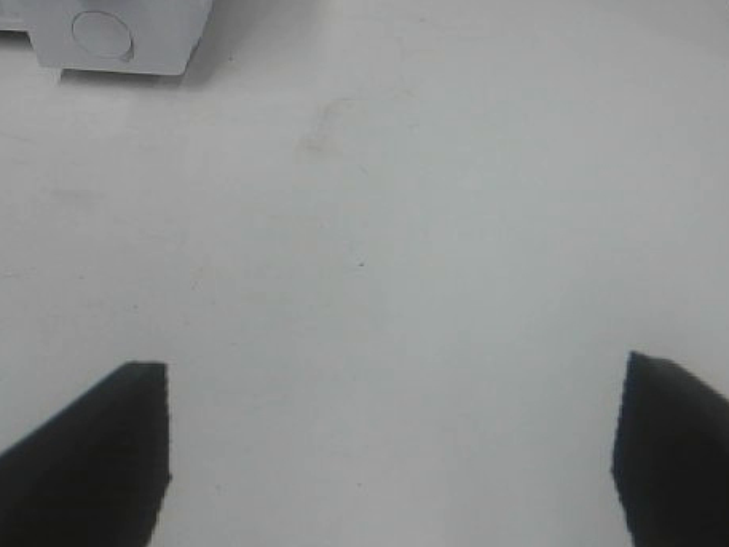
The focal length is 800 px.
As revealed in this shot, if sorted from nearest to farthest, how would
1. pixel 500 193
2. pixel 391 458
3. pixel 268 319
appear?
pixel 391 458, pixel 268 319, pixel 500 193

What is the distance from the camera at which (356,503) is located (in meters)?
0.363

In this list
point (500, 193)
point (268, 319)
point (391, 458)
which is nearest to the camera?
point (391, 458)

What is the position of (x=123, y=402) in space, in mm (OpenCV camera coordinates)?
(-30, 16, 103)

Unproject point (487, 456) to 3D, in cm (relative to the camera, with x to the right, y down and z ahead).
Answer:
(5.7, 8.5, 37.7)

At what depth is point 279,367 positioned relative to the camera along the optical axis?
403 mm

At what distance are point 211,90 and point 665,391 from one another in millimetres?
466

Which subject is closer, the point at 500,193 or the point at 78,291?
the point at 78,291

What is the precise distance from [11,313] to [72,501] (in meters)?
0.363

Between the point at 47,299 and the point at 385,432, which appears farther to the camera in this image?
the point at 47,299

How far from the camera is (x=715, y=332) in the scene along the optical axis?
1.382 ft

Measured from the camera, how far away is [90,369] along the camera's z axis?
0.402 m

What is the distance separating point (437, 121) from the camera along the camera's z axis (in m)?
0.514

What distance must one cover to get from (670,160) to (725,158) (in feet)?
0.118

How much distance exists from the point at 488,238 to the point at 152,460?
360 mm

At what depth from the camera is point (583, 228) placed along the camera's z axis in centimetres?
46.2

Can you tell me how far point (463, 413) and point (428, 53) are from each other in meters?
0.280

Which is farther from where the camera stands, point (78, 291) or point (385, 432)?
point (78, 291)

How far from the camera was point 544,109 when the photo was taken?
1.721 ft

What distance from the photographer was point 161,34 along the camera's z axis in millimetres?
485

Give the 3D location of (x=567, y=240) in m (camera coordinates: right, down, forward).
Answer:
(0.117, -0.019, 0.456)

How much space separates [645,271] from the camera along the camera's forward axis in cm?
44.4

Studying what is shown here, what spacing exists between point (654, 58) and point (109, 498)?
552mm
